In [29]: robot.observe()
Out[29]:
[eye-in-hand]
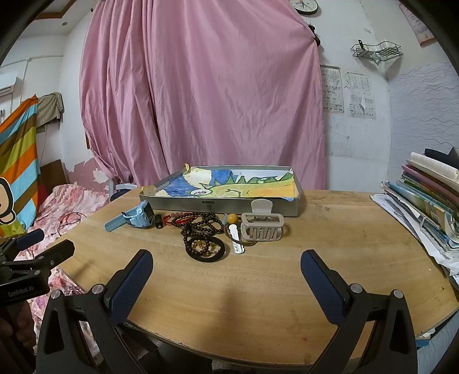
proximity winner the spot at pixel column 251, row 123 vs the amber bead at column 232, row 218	amber bead at column 232, row 218
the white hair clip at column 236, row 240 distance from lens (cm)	24.7
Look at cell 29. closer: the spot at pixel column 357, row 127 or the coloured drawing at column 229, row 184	coloured drawing at column 229, row 184
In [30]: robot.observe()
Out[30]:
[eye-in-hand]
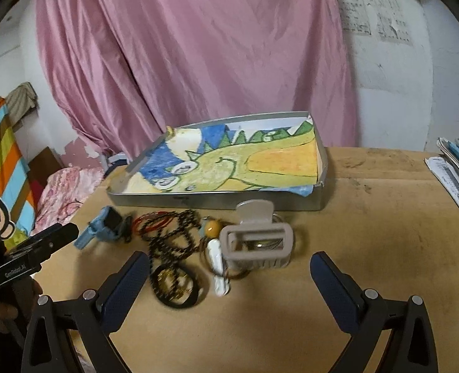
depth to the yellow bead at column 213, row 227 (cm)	19.0
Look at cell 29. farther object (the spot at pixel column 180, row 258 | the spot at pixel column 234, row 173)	spot at pixel column 234, row 173
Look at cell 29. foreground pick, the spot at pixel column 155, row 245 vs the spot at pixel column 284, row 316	spot at pixel column 284, row 316
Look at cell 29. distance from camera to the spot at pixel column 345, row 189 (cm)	90.0
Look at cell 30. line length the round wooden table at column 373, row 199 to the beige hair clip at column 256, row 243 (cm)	15.4
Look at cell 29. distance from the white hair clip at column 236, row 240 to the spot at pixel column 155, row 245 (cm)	12.9
